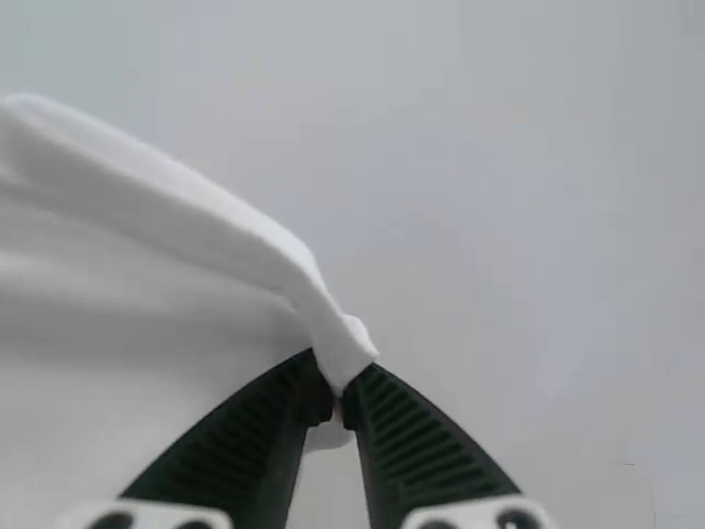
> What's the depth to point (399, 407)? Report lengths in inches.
4.1
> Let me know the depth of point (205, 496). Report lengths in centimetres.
8.0
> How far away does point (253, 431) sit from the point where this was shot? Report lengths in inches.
3.8
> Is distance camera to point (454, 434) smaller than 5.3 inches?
yes
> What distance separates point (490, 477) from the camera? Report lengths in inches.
3.3
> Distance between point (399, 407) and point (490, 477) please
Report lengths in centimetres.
2.5
